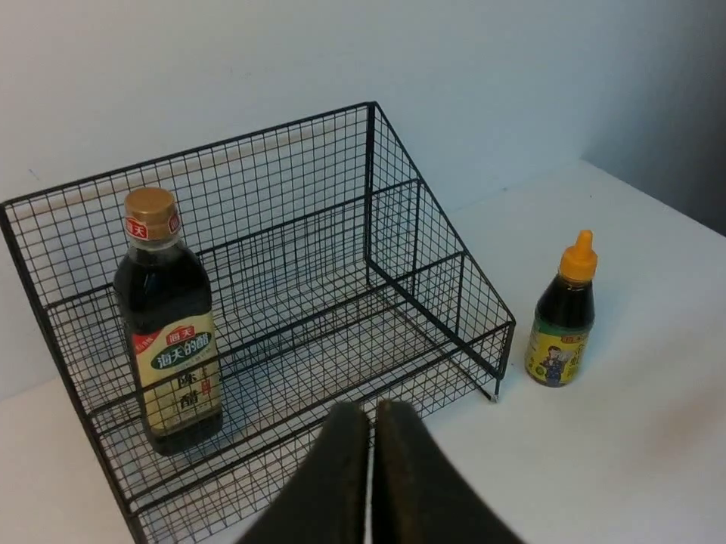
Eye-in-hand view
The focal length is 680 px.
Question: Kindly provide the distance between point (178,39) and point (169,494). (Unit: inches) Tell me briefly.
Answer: Close to 15.4 in.

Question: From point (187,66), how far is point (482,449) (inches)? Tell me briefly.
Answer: Around 17.8 in.

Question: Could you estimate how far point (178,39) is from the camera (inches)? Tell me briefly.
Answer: Approximately 23.6 in.

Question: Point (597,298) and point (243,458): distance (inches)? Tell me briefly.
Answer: My estimate is 19.0 in.

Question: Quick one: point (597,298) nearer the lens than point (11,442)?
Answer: no

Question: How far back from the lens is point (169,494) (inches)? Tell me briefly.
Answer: 22.4 in.

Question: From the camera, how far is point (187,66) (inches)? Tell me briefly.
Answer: About 24.3 in from the camera.

